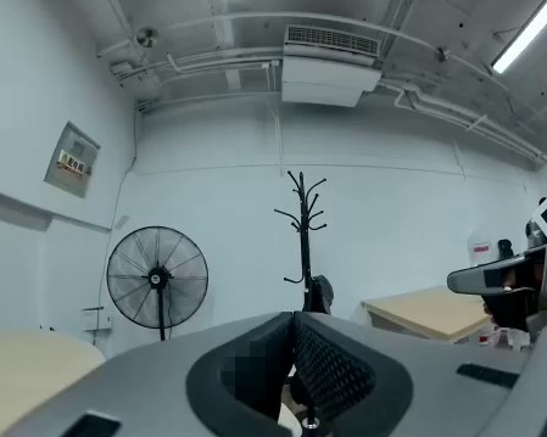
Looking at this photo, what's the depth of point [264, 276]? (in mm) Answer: 1667 mm
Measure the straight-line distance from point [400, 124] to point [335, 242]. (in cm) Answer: 200.8 cm
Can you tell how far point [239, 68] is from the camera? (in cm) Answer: 177.5 cm
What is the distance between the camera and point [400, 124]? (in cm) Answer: 210.6 cm
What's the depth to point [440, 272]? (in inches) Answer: 62.7 in
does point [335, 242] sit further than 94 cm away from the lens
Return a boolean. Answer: true
